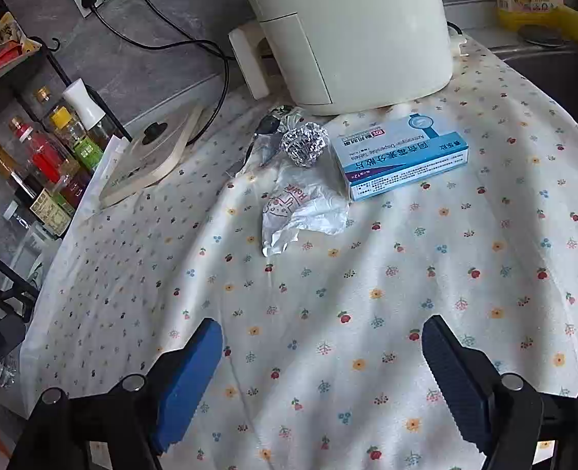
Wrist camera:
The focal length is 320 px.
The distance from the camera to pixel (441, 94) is 298 mm.
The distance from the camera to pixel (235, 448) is 165 mm.
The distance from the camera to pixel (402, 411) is 144 mm.
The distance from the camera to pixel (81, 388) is 252 mm.
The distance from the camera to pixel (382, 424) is 143 mm.
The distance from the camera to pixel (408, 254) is 205 mm.
